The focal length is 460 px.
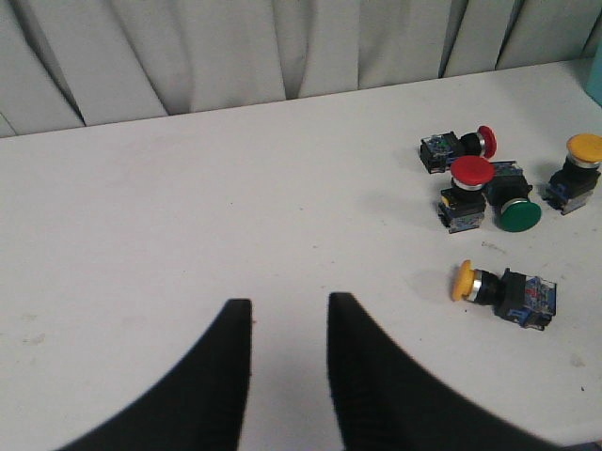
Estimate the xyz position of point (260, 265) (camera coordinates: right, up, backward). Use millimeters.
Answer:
(-41, -60, -452)

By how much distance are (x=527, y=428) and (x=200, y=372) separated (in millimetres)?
347

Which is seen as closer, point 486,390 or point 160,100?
point 486,390

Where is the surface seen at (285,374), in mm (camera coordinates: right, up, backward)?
(-13, -138, -377)

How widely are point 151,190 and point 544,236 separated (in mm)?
420

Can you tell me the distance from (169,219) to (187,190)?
0.045 meters

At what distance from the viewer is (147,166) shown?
0.560 metres

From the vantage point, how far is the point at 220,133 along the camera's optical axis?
1.950ft

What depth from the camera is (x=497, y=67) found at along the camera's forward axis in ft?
2.162

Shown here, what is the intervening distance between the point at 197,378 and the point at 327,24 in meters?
0.536

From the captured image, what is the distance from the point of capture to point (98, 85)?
1.861 ft

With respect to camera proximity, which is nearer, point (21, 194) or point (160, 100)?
point (21, 194)

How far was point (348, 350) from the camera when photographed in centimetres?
9.1

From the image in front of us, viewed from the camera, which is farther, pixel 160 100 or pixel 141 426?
pixel 160 100

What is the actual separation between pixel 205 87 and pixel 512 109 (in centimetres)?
39.4

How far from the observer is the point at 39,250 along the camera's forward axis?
48.3 centimetres

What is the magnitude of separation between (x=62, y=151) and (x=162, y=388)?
23.48 inches

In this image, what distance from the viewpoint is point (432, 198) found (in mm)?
499

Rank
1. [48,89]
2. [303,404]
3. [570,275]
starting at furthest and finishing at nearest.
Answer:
[48,89] > [570,275] > [303,404]

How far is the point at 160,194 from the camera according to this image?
527mm

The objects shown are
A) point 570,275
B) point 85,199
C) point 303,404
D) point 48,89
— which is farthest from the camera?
point 48,89

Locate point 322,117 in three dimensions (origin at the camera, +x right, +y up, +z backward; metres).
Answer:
(0.027, 0.114, -0.607)

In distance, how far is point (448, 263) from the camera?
44.1 cm
